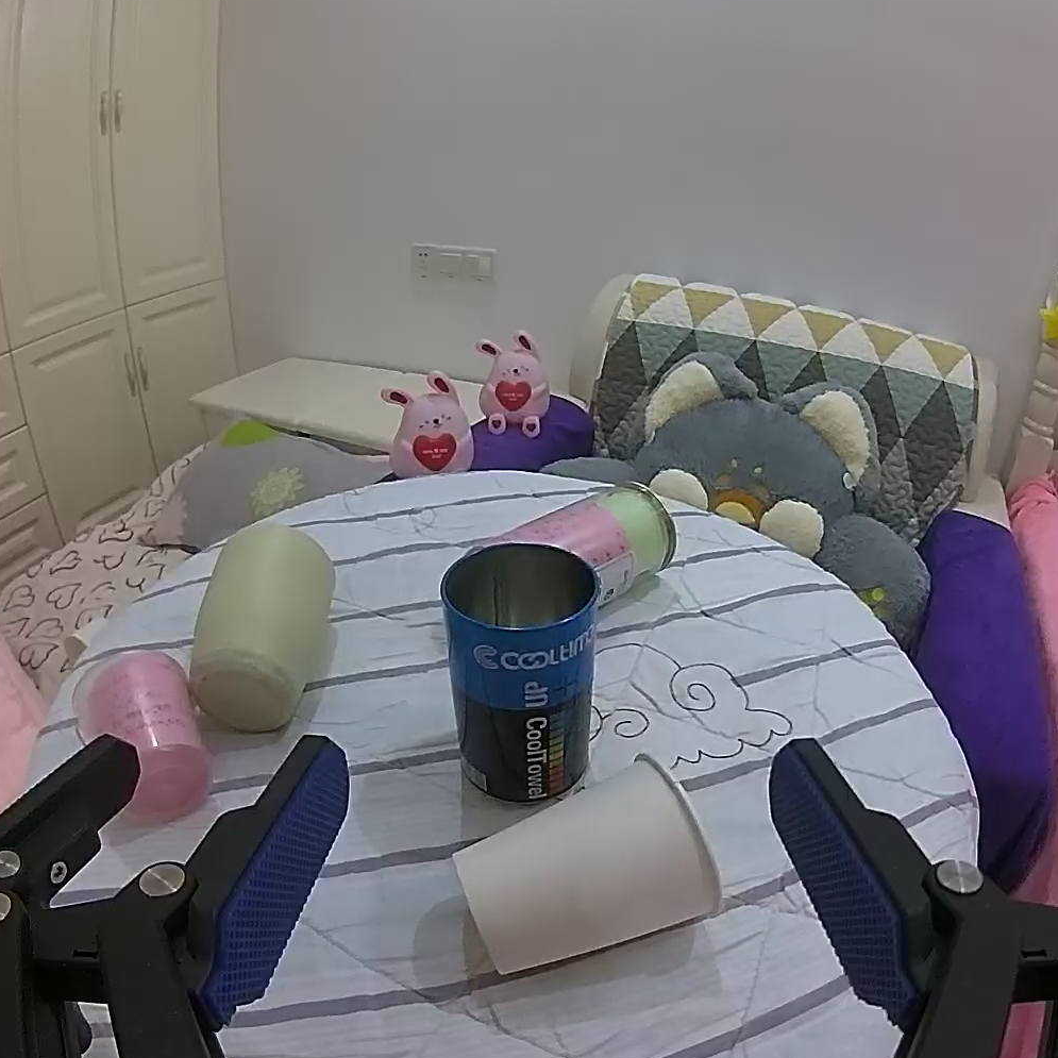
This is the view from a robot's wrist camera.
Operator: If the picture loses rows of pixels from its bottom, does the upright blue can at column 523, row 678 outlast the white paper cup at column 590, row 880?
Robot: Yes
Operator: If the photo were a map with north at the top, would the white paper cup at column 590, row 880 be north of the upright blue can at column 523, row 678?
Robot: No
